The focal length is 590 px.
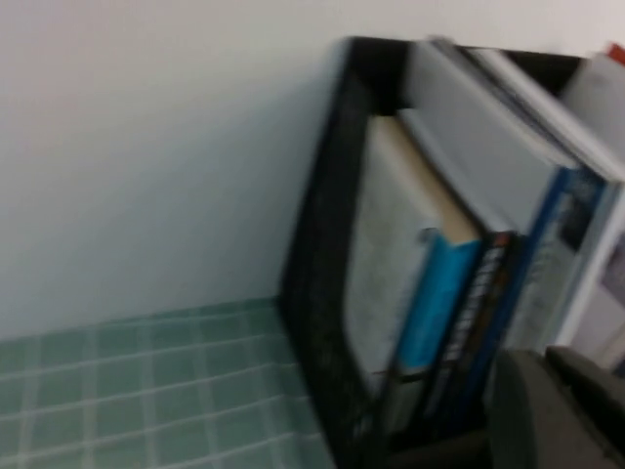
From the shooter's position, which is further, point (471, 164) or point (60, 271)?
point (60, 271)

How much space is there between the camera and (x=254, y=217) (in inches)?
22.61

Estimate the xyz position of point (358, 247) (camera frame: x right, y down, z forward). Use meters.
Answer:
(0.035, 0.005, 0.475)

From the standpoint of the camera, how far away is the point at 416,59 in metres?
0.500

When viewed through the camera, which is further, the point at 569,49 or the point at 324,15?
the point at 569,49

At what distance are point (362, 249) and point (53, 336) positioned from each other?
31.3 centimetres

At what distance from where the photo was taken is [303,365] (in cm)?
59.0

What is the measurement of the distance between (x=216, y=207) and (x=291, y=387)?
0.183 metres

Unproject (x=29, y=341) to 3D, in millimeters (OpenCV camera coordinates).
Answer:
(-266, 94, 559)

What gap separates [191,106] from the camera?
1.574ft

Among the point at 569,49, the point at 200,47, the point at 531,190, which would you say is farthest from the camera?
the point at 569,49

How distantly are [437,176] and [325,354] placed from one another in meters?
0.211

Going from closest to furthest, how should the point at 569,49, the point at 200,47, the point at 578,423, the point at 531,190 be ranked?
the point at 578,423 → the point at 531,190 → the point at 200,47 → the point at 569,49

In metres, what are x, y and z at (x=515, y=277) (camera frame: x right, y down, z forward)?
(0.130, 0.023, 0.387)

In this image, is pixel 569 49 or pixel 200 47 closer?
pixel 200 47

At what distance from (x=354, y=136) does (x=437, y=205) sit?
0.127 metres

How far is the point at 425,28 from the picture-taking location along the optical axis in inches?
19.96

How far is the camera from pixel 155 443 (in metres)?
0.496

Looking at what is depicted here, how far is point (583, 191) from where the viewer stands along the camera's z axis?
14.03 inches

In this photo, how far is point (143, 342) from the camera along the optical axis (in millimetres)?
577

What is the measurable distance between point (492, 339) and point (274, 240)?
258mm

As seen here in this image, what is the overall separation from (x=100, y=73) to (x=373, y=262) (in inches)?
9.67

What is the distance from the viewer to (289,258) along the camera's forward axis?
63.1 centimetres
